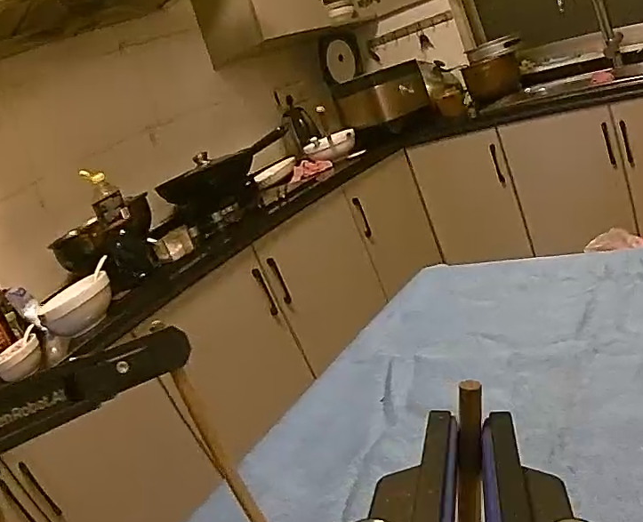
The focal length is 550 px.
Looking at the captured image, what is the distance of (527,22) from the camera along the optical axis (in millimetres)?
1956

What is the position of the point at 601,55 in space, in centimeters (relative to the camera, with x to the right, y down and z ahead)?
(100.5, -79.4, 175.0)

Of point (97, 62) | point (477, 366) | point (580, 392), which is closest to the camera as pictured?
point (580, 392)

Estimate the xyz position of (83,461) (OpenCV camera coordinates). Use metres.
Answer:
(-0.497, 0.380, 0.969)

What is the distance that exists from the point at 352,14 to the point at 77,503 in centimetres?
206.4

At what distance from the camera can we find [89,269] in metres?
1.281

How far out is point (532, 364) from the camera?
18.63 inches

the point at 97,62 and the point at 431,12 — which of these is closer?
the point at 97,62

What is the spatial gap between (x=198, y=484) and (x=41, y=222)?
863mm

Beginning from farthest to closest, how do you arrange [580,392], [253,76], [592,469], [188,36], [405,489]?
[253,76]
[188,36]
[580,392]
[592,469]
[405,489]

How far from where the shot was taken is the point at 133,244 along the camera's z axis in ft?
3.974

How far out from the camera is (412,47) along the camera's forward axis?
2223mm

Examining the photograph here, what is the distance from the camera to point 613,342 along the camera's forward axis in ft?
1.460

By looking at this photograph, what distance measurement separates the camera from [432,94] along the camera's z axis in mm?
1826

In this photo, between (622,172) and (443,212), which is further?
(443,212)

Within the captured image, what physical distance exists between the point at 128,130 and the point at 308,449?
146.6 centimetres

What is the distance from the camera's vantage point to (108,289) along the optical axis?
1116 millimetres

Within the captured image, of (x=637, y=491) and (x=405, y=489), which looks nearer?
(x=405, y=489)

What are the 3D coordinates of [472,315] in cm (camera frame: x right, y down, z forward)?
(17.3, 6.3, 61.0)

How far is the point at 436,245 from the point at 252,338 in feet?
2.902

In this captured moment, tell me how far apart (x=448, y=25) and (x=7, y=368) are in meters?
1.982

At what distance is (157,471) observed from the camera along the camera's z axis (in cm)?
108.7

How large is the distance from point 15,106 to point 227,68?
853mm
